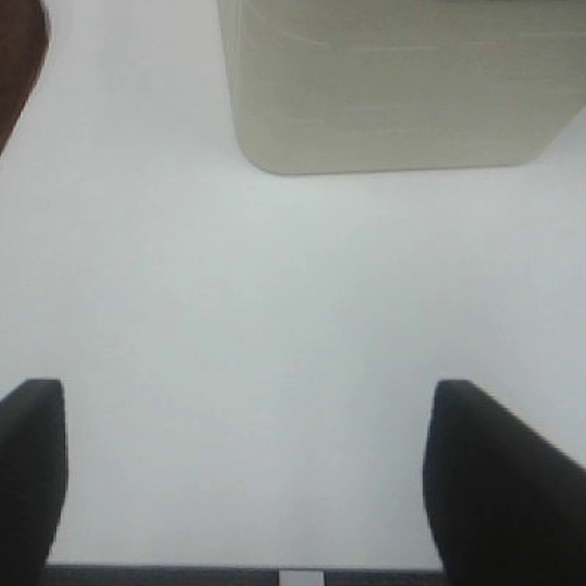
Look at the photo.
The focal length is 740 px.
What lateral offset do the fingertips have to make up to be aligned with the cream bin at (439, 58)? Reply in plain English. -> Best guess: 10.4 cm right.
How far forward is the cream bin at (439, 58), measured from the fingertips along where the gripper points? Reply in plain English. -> Close to 28.2 cm.
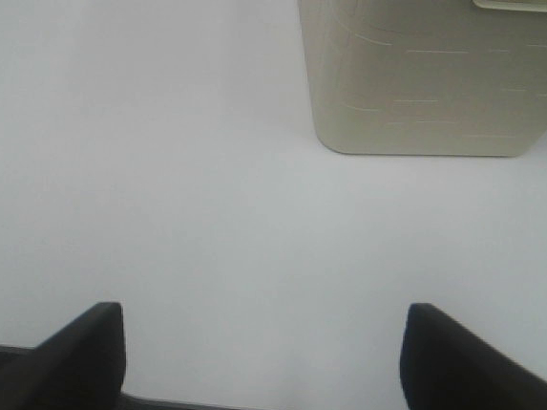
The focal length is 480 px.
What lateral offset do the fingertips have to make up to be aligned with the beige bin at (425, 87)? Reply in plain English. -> Best guess: 13.2 cm right.
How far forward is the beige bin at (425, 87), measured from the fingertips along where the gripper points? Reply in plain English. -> Close to 28.2 cm.
